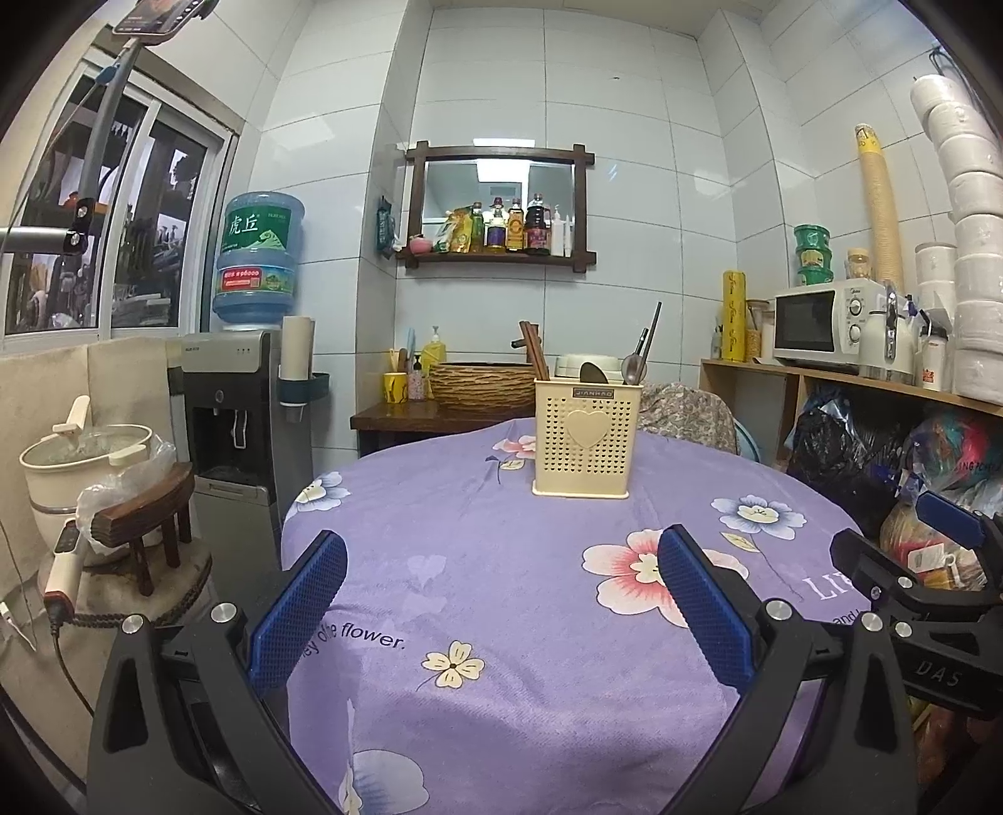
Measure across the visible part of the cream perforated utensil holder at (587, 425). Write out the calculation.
Real span ≈ 12.9 cm
Opposite edges: (537, 436), (634, 442)
Span in the image = √((634 − 537)² + (442 − 436)²) = 97 px
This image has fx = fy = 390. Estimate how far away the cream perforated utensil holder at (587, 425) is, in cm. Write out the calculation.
Distance from the camera = focal length × real span ÷ span in the image = 390 × 12.9 ÷ 97 = 51.9 cm
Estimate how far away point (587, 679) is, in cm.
19.8
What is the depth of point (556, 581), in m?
0.313
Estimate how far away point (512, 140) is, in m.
1.327
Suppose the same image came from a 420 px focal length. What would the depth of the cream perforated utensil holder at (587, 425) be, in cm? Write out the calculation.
Distance from the camera = focal length × real span ÷ span in the image = 420 × 12.9 ÷ 97 = 55.9 cm
